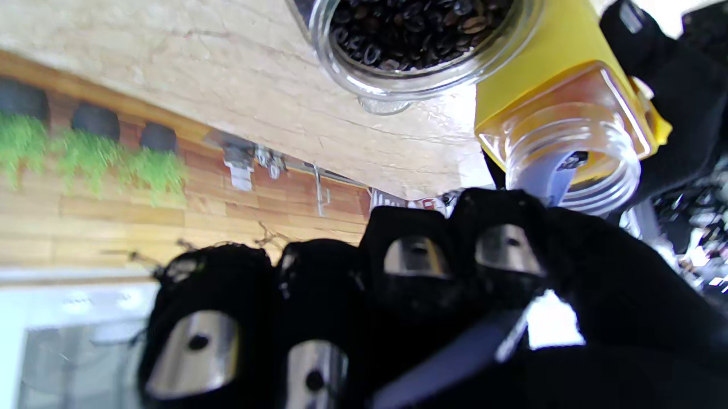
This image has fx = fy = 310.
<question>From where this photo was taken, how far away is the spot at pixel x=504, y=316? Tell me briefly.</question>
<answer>Depth: 82 millimetres.</answer>
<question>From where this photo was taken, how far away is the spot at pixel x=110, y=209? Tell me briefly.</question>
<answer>Depth: 425 millimetres.</answer>
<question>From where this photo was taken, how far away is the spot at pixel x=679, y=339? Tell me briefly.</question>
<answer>Depth: 66 millimetres.</answer>
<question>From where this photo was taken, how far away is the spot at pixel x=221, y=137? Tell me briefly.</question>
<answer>Depth: 610 millimetres.</answer>
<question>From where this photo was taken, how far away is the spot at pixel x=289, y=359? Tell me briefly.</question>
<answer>Depth: 68 millimetres.</answer>
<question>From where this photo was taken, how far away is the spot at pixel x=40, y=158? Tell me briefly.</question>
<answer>Depth: 383 millimetres.</answer>
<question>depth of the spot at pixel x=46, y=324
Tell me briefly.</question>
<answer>The spot at pixel x=46, y=324 sits about 348 millimetres away.</answer>
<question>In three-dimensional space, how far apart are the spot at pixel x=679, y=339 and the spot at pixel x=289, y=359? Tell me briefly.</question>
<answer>It's about 85 millimetres.</answer>
